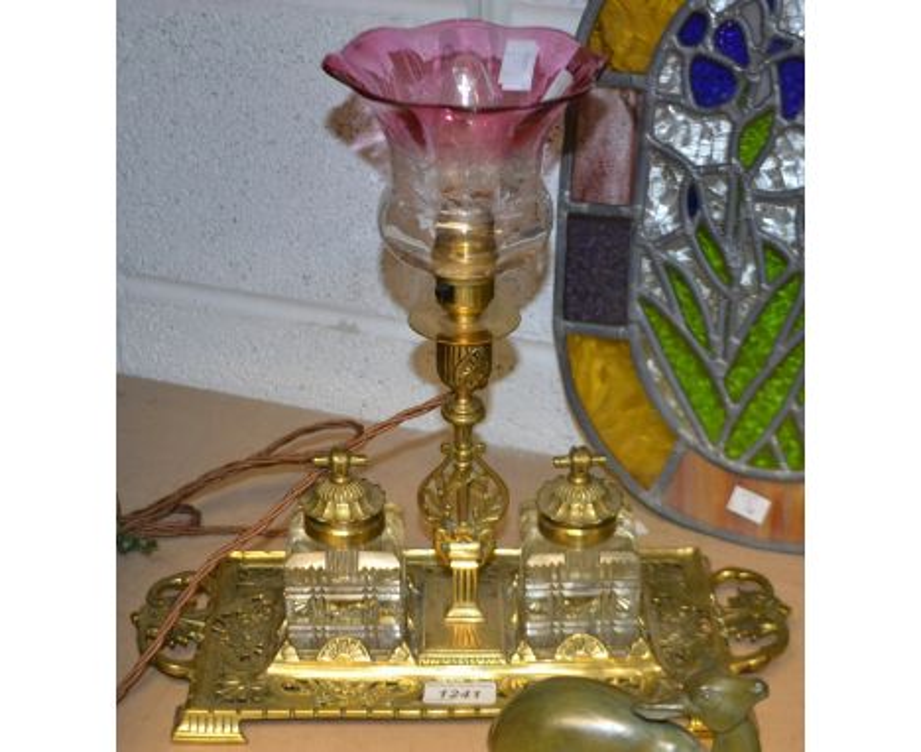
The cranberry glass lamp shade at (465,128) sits 1.26 m from the camera.
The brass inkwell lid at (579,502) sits 1.34 m from the camera.
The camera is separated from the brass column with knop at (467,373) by 1.32 m.
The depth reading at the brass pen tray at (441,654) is 1.37 m.
